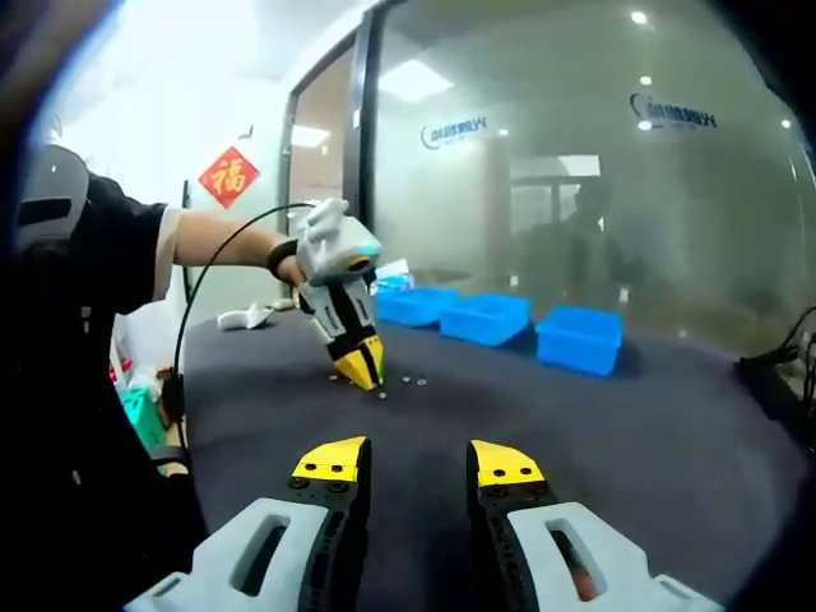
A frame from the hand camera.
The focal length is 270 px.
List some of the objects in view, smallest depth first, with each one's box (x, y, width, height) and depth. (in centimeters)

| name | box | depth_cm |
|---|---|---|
| blue plastic bin | [536, 306, 87, 70] | 28.9 |
| blue plastic bin | [440, 295, 90, 52] | 39.9 |
| blue plastic bin | [376, 288, 82, 38] | 51.0 |

